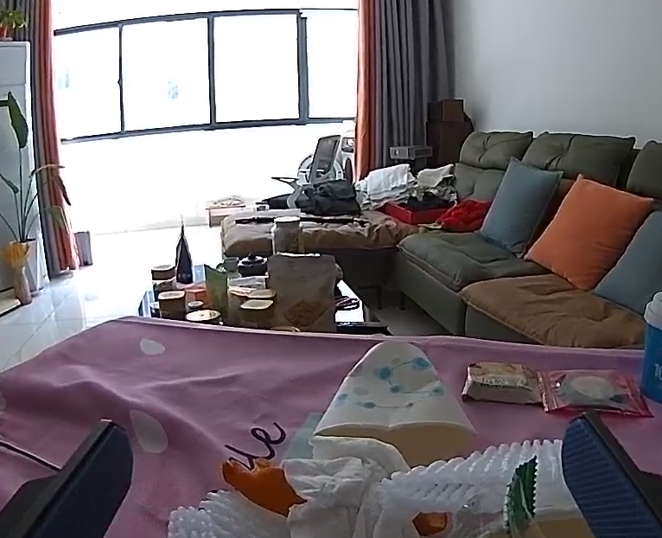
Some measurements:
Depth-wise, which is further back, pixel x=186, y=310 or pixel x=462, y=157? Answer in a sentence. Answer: When pixel x=186, y=310 and pixel x=462, y=157 are compared by camera distance, the farther is pixel x=462, y=157.
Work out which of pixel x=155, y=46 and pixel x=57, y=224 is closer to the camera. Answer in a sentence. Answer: Pixel x=155, y=46 and pixel x=57, y=224 differ in depth, and the closer of them is pixel x=57, y=224.
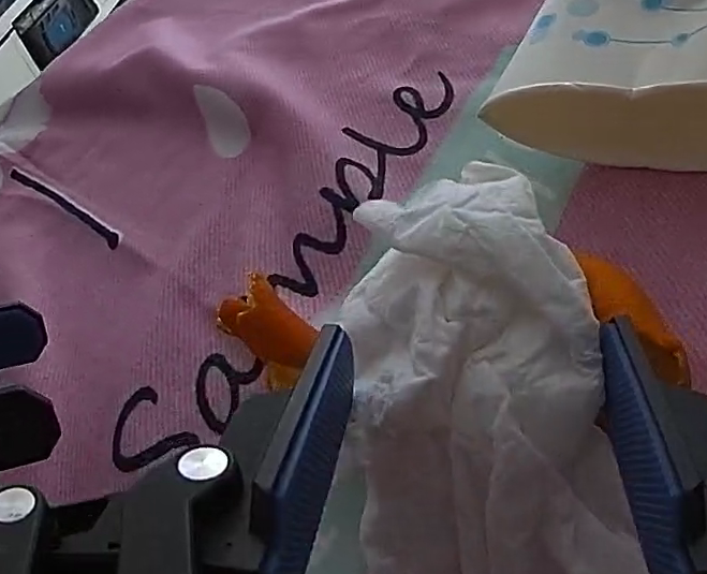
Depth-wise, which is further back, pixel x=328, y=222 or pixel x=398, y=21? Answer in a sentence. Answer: When pixel x=328, y=222 and pixel x=398, y=21 are compared by camera distance, the farther is pixel x=398, y=21.
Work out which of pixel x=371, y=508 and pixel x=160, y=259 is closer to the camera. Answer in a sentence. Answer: Pixel x=371, y=508 and pixel x=160, y=259 differ in depth, and the closer of them is pixel x=371, y=508.
